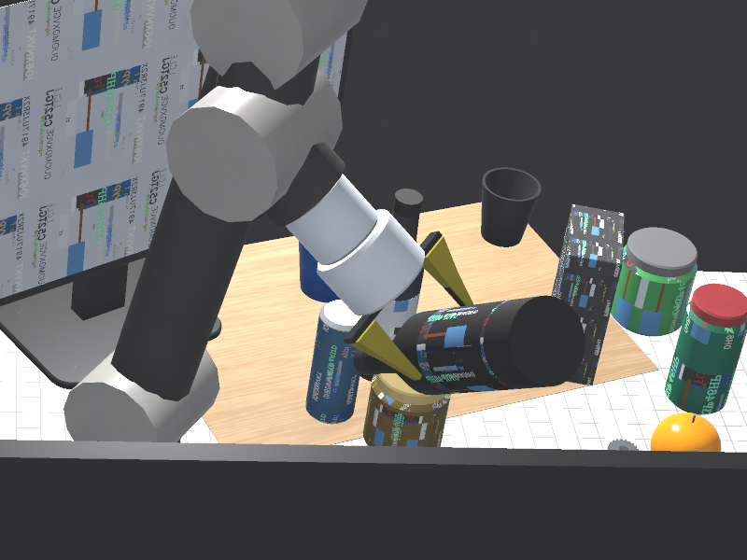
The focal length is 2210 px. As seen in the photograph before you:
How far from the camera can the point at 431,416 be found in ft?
7.576

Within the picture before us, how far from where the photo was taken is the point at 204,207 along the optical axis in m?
1.870

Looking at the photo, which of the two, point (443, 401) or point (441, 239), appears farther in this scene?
point (443, 401)

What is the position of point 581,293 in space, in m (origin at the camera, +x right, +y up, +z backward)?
(0.228, -0.015, -2.428)

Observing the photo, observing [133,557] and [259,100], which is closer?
[133,557]

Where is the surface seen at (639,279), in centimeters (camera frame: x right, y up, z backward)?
(30.6, 0.1, -254.7)

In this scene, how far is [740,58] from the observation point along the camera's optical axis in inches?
115.05

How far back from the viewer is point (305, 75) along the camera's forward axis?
6.073 feet

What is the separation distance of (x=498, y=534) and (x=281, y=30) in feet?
1.458

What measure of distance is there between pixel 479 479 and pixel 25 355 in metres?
0.837

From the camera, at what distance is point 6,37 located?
214.5cm

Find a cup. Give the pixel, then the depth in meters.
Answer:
[507, 205], 2.654 meters

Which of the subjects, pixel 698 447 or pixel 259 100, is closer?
pixel 259 100

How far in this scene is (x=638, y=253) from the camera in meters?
2.546

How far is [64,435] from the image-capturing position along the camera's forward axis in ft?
7.579

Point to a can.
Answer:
(332,367)

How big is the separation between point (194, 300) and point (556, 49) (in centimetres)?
98.8

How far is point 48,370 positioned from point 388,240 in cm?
61.7

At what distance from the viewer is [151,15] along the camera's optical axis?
2.254m
